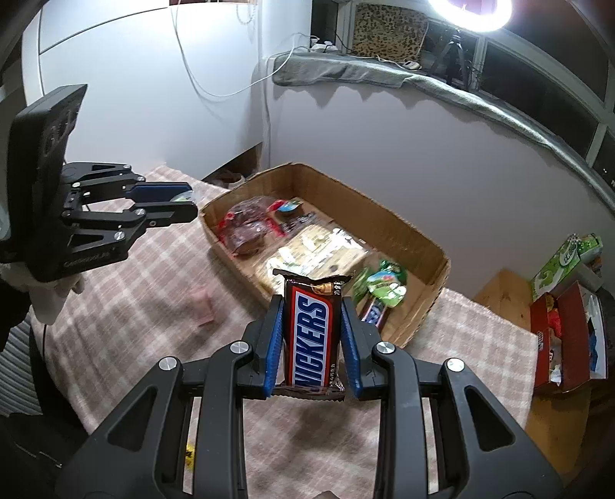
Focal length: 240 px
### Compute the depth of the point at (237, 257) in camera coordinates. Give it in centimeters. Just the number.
28.5

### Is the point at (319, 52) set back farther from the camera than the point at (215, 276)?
Yes

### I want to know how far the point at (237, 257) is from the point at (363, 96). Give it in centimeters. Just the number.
53.2

